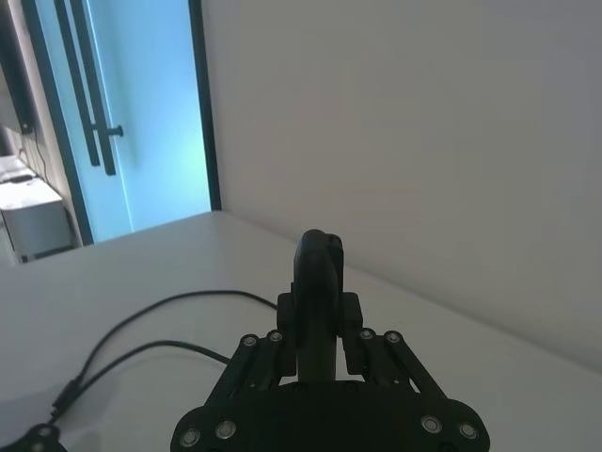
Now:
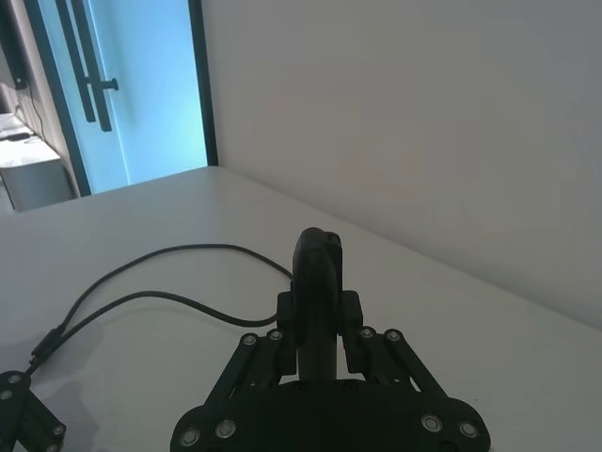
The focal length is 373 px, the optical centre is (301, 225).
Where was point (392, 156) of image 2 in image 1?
[389, 205]
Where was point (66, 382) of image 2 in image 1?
[85, 434]
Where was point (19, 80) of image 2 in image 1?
[25, 125]
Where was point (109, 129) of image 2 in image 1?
[113, 173]
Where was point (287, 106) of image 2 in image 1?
[288, 157]
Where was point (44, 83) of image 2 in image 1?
[50, 128]
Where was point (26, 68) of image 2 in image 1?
[33, 114]
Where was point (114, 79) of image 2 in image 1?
[119, 126]
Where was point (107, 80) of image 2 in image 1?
[113, 127]
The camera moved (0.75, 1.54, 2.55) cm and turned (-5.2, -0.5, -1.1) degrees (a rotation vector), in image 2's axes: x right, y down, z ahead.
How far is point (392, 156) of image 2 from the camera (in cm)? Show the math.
Same point in image 1: (389, 205)
Lens distortion: small
Corrected for the turn = (389, 205) rotated by (5.2, 0.5, 1.1) degrees = (394, 172)
Disparity in y = 172 - 156 = 16 px
Pixels from centre = 172 - 225 = -53 px
Depth = (focal length * move down - pixels from centre * move ahead) / disparity = (373 * 1.54 - (-53) * 2.55) / 16 = (574.42 - (-135.15)) / 16 = 709.57 / 16 = 44.3 cm
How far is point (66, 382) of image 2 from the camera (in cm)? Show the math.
Same point in image 1: (85, 434)
Lens distortion: small
Corrected for the turn = (85, 434) rotated by (5.2, 0.5, 1.1) degrees = (95, 387)
Disparity in x = 95 - 66 = 29 px
Pixels from centre = 95 - 301 = -206 px
Depth = (focal length * move right - pixels from centre * move ahead) / disparity = (373 * 0.75 - (-206) * 2.55) / 29 = (279.75 - (-525.3)) / 29 = 805.05 / 29 = 27.8 cm
